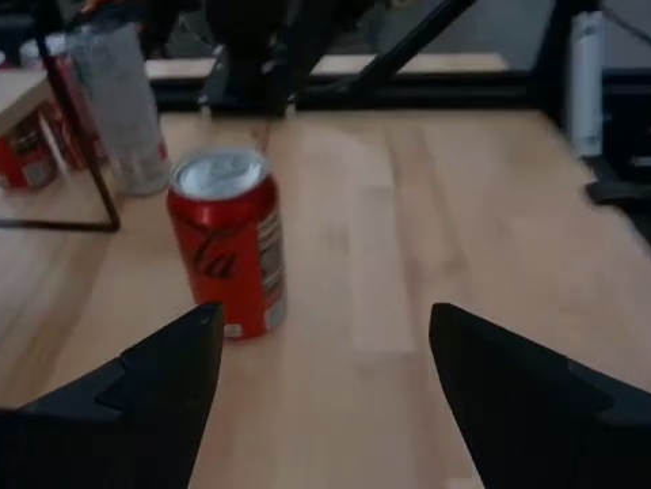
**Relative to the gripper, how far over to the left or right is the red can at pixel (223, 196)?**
0.045 meters to the left

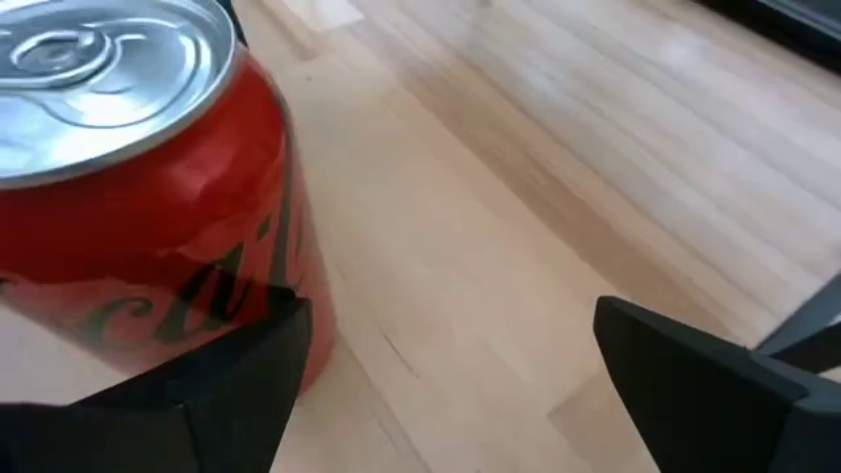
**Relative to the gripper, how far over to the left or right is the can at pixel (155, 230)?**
0.052 meters to the left

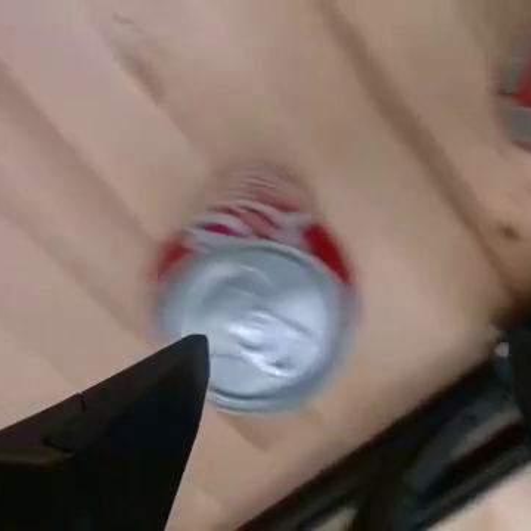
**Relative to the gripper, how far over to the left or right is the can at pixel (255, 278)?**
0.027 meters to the left

